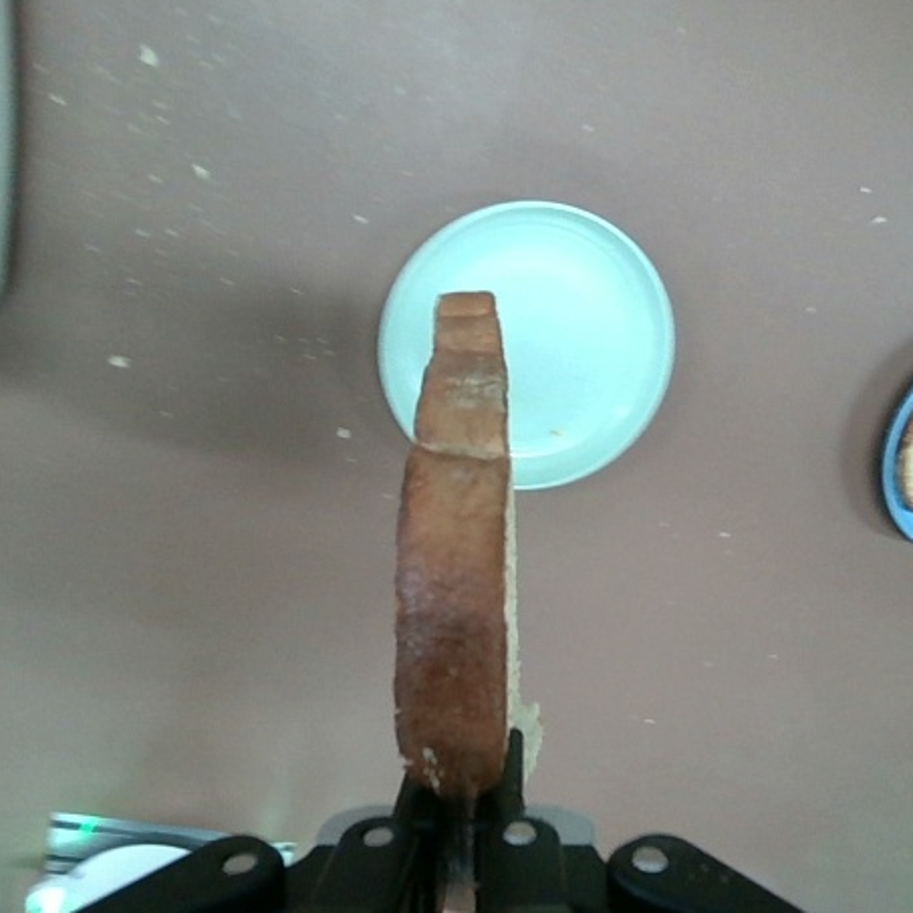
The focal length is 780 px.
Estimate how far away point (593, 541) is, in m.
0.624
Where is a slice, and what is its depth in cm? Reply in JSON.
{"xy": [458, 569], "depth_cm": 11.8}
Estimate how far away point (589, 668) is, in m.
0.674
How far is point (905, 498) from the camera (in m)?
0.636
